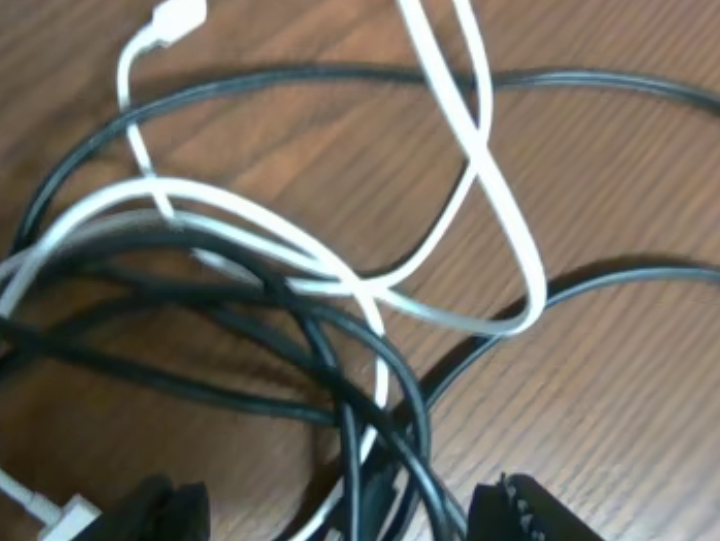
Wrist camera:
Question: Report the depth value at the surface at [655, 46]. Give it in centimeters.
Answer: Its depth is about 22 cm.

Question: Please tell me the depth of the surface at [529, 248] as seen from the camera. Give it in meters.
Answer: That's 0.20 m.

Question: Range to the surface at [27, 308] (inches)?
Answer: It's about 7 in away.

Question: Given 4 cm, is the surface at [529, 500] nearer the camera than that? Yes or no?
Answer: no

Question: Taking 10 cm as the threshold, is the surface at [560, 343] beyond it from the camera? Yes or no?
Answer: yes

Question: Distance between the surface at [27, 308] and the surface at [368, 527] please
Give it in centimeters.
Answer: The distance is about 11 cm.

